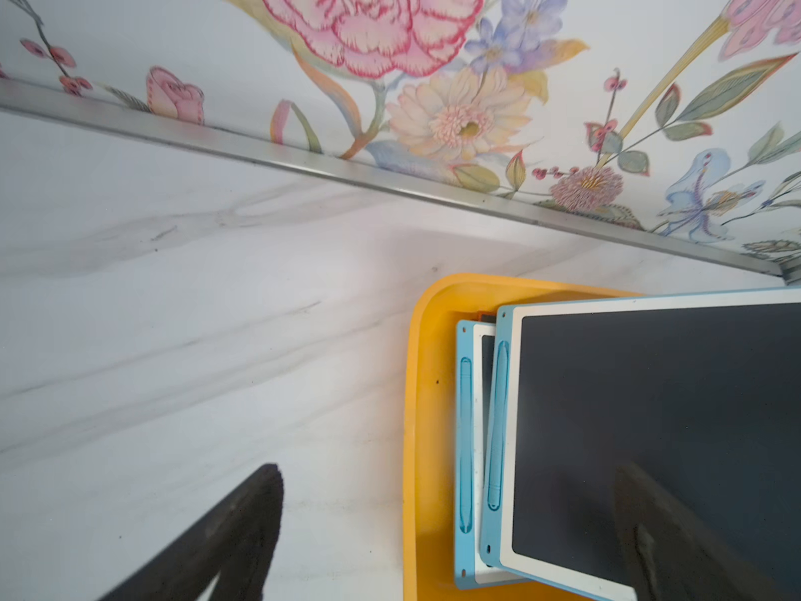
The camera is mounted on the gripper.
Q1. I need the approach-axis distance from the fingertips to the blue-edged white tablet near (763, 397). I need it in mm. A rough figure will do. Don't use digits.
A1. ninety-one millimetres

Q2. Left/right offset of the shallow yellow-orange plastic storage box near (466, 295) with respect to the end effector? I need it in mm. A rough figure will do. Don't use digits.
A2. fourteen millimetres right

Q3. Say whether the arm needs to shift left or right to align with the blue-edged white tablet near (763, 397).
A3. right

Q4. I need the approach-axis distance from the fingertips to the shallow yellow-orange plastic storage box near (466, 295). I need it in mm. A rough figure will do. Don't use digits.
A4. one hundred ninety-five millimetres

